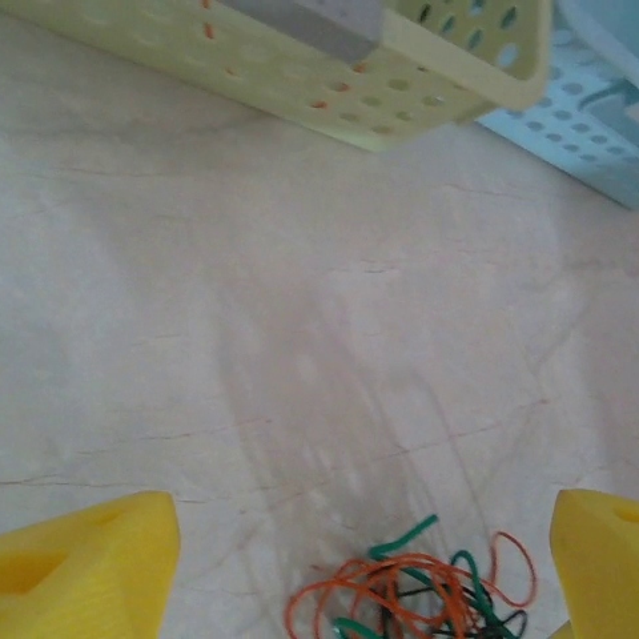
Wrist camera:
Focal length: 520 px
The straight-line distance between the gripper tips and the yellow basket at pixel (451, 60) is 12.1cm.
